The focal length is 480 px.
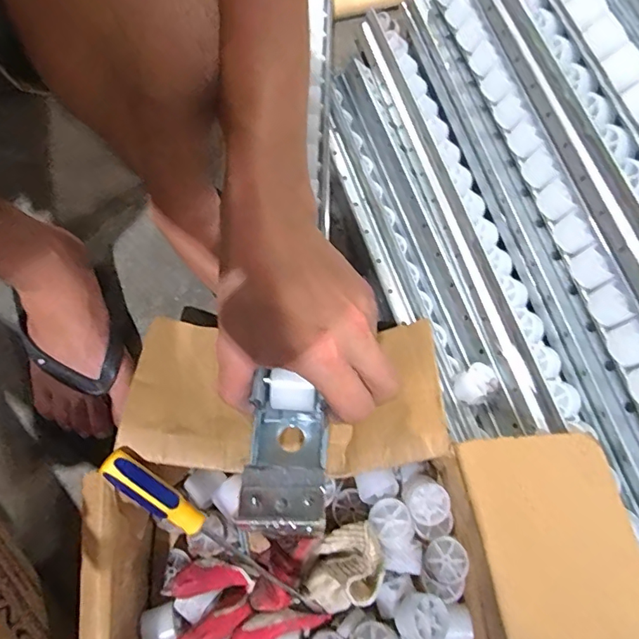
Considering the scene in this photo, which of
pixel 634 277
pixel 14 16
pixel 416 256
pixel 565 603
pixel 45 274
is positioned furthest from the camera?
pixel 416 256

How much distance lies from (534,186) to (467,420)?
229 millimetres

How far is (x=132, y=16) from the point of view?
0.662 ft

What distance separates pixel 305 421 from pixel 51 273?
0.285 meters

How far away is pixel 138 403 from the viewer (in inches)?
14.95

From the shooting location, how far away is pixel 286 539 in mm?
411

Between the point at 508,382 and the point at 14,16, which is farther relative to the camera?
the point at 508,382

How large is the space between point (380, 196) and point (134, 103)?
0.319 m

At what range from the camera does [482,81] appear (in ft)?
1.662

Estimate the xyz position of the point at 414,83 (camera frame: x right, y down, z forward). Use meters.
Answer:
(0.113, -0.280, 0.574)

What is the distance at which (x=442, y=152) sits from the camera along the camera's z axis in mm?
527

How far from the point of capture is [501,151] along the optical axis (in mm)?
492

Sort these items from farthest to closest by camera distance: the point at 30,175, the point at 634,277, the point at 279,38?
the point at 30,175 → the point at 634,277 → the point at 279,38

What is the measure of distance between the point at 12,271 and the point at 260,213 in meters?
0.271

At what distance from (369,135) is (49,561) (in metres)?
0.542

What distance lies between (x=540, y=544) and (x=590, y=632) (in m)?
0.063

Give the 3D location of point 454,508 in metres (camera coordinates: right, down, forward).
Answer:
(0.113, 0.158, 0.405)

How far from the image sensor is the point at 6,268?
401 millimetres

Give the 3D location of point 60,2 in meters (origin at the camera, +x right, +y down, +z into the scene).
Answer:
(-0.108, -0.133, 0.202)

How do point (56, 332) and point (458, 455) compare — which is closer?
point (458, 455)

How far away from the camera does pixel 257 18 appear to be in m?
0.277

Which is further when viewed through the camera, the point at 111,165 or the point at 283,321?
the point at 111,165

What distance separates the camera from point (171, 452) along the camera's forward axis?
37.0 centimetres
